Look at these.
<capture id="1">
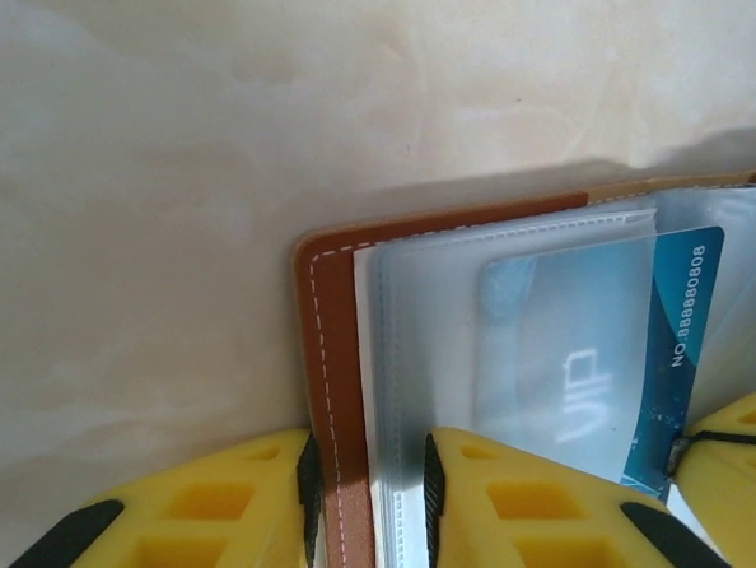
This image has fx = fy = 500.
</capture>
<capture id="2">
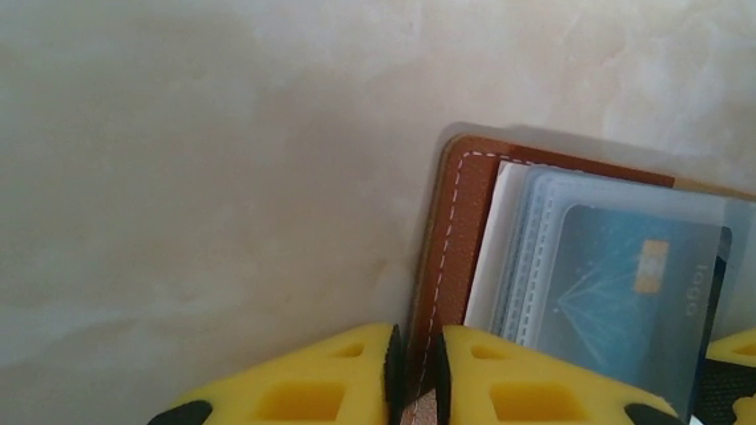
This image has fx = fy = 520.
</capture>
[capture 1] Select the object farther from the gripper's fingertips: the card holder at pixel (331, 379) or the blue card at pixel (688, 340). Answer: blue card
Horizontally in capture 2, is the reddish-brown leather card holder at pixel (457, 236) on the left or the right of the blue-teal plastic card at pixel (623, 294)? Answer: left
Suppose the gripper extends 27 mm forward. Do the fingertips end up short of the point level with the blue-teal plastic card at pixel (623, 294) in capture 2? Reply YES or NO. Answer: NO
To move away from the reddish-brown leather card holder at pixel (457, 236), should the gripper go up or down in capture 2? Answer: down
